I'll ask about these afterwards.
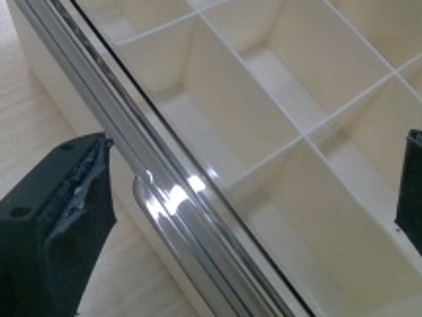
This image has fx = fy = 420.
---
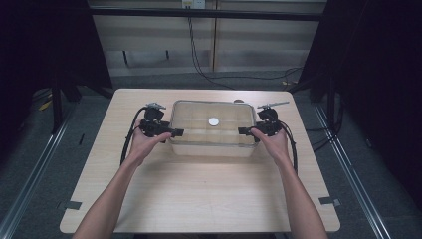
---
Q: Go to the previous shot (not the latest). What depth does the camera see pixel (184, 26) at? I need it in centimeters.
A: approximately 16.1 centimetres
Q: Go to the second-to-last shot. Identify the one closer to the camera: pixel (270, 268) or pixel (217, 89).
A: pixel (270, 268)
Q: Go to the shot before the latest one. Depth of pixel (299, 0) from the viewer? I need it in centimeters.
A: approximately 19.1 centimetres
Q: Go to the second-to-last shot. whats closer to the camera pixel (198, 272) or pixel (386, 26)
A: pixel (198, 272)
